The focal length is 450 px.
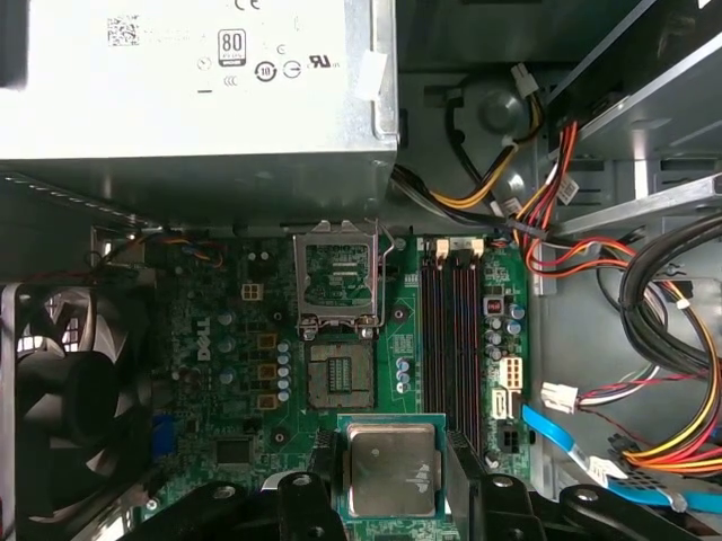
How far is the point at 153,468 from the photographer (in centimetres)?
26.6

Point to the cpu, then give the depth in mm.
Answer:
[389, 472], 153 mm

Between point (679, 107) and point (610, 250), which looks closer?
point (679, 107)

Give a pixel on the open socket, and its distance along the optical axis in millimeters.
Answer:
(339,374), 275 millimeters

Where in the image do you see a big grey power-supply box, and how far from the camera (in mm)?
(192,79), 138 mm

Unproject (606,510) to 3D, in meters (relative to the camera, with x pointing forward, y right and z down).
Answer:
(0.100, 0.056, 0.053)

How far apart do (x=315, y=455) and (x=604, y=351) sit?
23.5 centimetres

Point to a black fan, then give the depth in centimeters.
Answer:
[68, 395], 16.4 centimeters

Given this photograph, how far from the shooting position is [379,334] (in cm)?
27.8

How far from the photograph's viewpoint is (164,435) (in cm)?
26.3

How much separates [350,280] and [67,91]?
0.573 ft

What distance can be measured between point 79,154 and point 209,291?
0.147 m

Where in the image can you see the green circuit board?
[226, 372]

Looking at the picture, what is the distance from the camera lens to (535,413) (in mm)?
241

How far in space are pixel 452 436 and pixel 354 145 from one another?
10.0 centimetres

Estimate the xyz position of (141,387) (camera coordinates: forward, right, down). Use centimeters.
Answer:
(22.5, -11.2, 5.6)

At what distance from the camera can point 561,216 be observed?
28.3 centimetres

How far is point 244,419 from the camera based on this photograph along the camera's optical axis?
0.275 metres

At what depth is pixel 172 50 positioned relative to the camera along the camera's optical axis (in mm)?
138

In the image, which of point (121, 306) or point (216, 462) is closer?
point (121, 306)

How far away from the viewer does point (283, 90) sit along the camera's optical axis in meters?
0.138

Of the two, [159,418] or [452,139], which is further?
[452,139]
